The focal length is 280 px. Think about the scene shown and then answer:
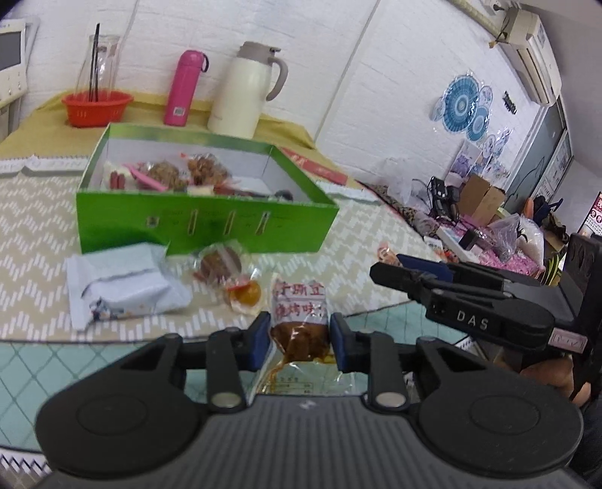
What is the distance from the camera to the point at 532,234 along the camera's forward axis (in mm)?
1426

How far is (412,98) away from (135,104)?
96.4cm

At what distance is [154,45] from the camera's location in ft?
1.565

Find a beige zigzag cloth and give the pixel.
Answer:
(34,211)

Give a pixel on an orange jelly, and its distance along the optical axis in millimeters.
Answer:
(247, 295), 232 millimeters

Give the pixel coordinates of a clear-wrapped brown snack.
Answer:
[220, 263]

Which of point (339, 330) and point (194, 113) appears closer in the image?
point (339, 330)

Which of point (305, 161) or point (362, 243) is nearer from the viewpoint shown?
point (362, 243)

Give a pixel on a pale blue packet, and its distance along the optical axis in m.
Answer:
(124,286), 0.170 m

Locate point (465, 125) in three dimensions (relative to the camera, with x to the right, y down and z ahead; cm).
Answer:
(78.5, -63.4, 116.3)

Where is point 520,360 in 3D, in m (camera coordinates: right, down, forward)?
(0.147, 0.077, 0.144)

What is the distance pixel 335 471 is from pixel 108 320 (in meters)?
0.202

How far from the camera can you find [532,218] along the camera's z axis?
2204mm

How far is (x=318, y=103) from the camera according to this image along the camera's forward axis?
0.810m

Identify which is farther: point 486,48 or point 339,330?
point 486,48

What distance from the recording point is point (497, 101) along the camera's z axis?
45.36 inches

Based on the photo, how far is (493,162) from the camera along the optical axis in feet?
4.924

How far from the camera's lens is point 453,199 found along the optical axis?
1196mm

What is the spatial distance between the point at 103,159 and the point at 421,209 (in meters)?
1.036

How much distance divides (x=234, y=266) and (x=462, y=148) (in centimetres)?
146.3

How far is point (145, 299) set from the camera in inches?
7.00
